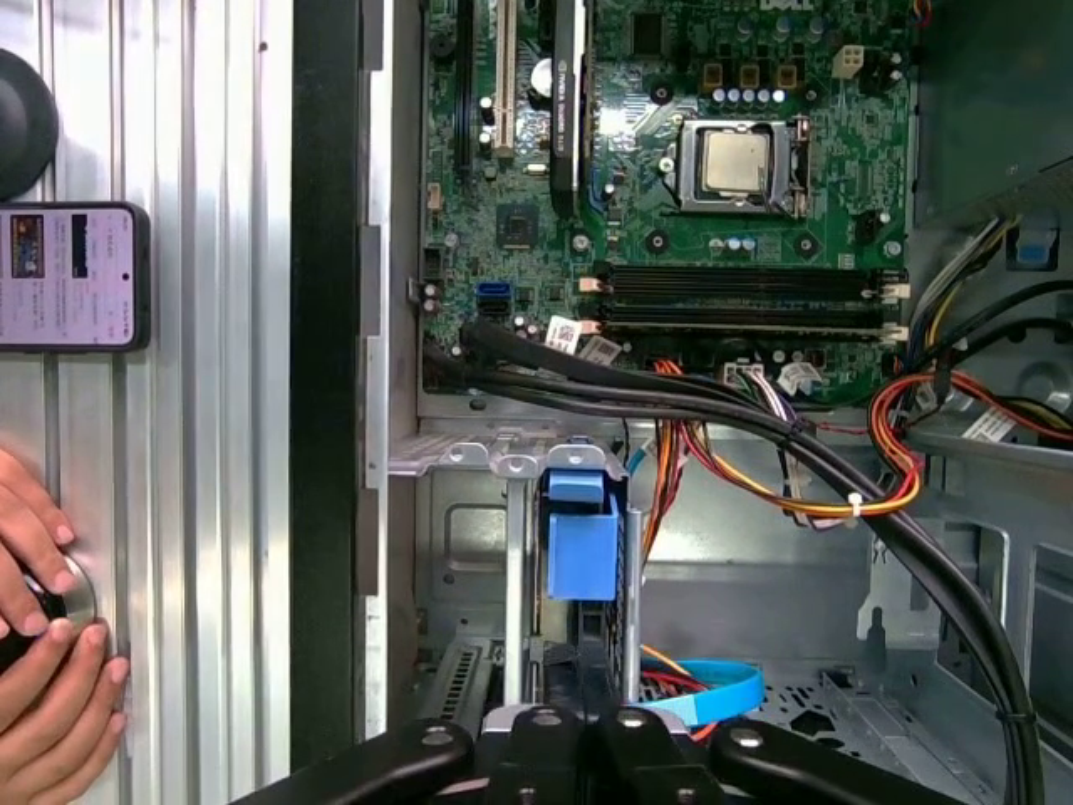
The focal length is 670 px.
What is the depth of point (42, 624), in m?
0.340
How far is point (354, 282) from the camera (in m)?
0.186
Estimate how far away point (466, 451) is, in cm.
20.4
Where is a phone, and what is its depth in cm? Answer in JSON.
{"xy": [72, 259], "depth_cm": 35.3}
